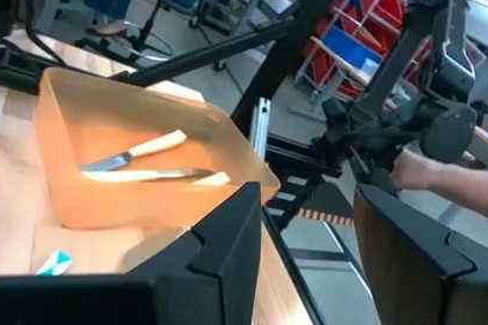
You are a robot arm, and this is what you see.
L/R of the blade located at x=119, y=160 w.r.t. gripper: left
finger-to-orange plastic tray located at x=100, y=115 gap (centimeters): 43.4
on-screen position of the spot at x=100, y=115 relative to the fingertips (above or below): above
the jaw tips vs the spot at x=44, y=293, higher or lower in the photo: higher
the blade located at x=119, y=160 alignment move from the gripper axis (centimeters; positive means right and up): -19.0, -12.6
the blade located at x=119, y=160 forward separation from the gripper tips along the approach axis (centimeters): 30.7
